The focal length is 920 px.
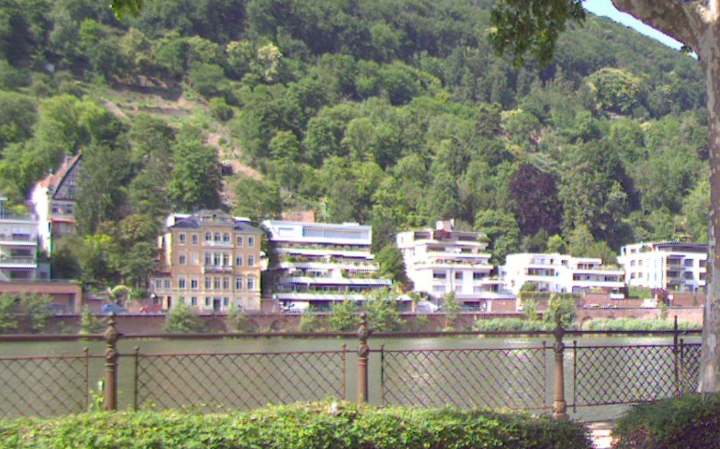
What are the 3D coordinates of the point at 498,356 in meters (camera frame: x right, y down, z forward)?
(1.62, 1.48, 10.62)

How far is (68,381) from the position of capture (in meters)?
9.14

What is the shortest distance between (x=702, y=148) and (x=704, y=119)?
289 millimetres

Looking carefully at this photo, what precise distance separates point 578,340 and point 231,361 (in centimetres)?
421

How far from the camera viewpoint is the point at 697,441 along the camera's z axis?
21.8ft

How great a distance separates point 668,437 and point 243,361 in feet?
15.0

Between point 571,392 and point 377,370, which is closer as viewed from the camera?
point 377,370

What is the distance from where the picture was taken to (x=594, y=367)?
36.7 ft

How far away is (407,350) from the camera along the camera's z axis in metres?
10.3

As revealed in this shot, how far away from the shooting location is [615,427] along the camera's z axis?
22.7 feet

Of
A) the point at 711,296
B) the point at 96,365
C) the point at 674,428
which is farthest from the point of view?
the point at 96,365

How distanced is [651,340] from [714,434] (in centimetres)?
491

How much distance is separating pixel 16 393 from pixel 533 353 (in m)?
5.39

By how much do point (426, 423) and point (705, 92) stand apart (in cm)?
512

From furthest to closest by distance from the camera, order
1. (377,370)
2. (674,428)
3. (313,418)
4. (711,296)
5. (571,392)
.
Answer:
(571,392) → (377,370) → (711,296) → (674,428) → (313,418)

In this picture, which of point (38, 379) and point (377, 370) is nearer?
point (38, 379)

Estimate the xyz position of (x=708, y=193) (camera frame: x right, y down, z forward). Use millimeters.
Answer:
(3564, -326, 9035)

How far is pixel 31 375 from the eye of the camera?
9.08 metres

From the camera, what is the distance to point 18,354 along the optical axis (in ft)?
29.7

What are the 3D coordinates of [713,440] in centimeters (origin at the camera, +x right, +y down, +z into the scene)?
(270, 159, 664)

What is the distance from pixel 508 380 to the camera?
10641mm

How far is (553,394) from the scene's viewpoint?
10.8 metres

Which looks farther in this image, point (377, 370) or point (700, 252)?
point (377, 370)
